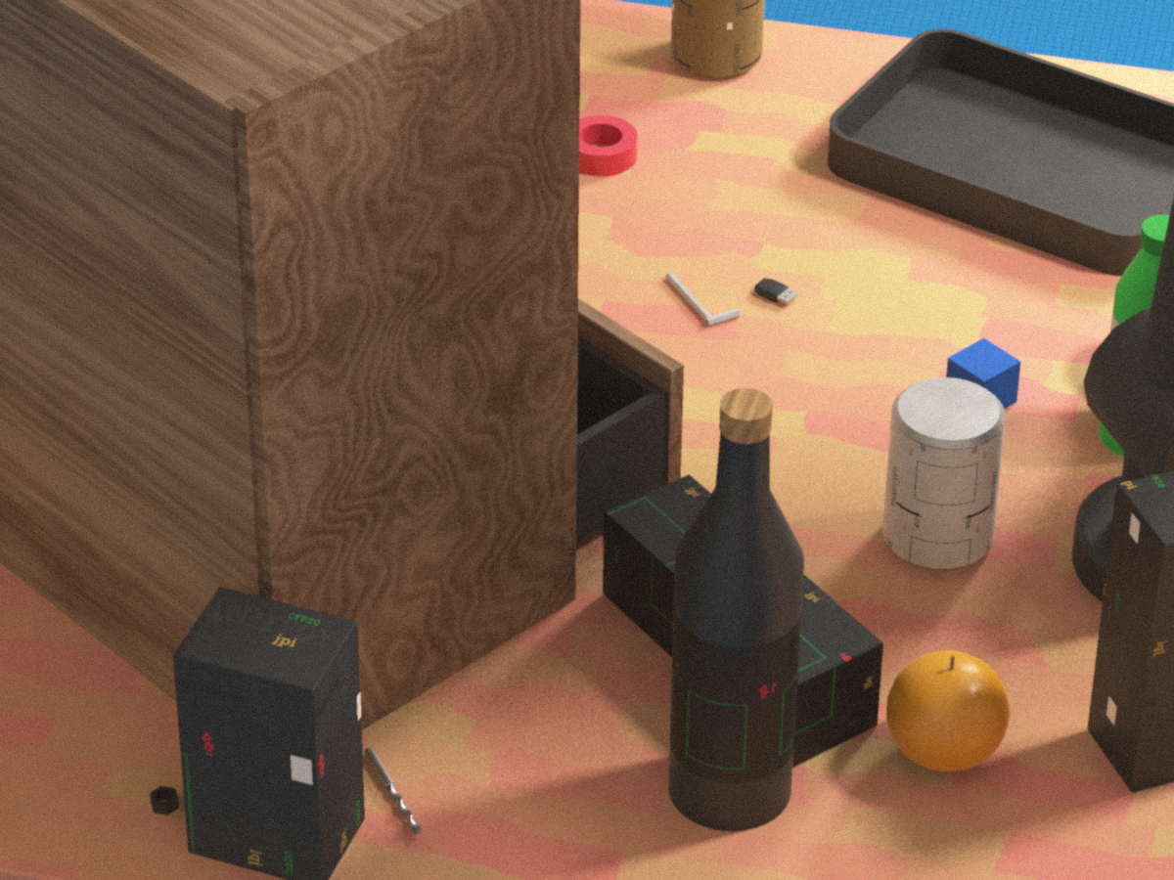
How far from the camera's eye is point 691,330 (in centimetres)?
274.9

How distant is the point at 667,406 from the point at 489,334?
0.248 meters

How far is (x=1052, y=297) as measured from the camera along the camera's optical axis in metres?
2.783

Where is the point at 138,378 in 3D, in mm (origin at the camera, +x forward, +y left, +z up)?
(2289, 266, 36)

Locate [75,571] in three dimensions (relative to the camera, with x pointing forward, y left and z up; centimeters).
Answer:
(246.4, 32.6, -8.4)

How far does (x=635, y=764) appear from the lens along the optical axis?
2.397 meters

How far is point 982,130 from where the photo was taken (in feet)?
9.665

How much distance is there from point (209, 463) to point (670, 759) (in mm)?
339

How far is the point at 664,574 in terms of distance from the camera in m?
2.440

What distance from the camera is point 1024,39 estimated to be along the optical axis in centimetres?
449.5

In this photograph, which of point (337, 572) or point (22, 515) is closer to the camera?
point (337, 572)

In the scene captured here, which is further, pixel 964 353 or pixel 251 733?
pixel 964 353

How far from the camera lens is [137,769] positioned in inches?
94.08

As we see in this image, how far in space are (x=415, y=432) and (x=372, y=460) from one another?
0.034m

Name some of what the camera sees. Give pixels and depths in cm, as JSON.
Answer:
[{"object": "box", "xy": [270, 735], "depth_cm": 224.3}, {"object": "nut", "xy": [164, 795], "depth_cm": 236.6}]

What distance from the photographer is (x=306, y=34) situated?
213.9 centimetres

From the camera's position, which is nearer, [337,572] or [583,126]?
[337,572]

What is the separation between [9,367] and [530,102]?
0.396 metres
